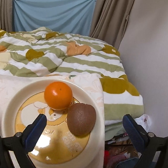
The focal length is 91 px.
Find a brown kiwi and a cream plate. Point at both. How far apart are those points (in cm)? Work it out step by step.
Brown kiwi: at (81, 119), depth ≈ 14.8 cm
Cream plate: at (10, 112), depth ≈ 13.7 cm
Offset in the image plane ≈ 14.9 cm
Depth offset = 14.8 − 13.7 = 1.1 cm
Distance = √(offset in the image plane² + depth offset²) = √(14.9² + 1.1²) = 14.9 cm
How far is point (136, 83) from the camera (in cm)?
70.8
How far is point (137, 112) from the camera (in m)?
0.37
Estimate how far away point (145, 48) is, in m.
0.58
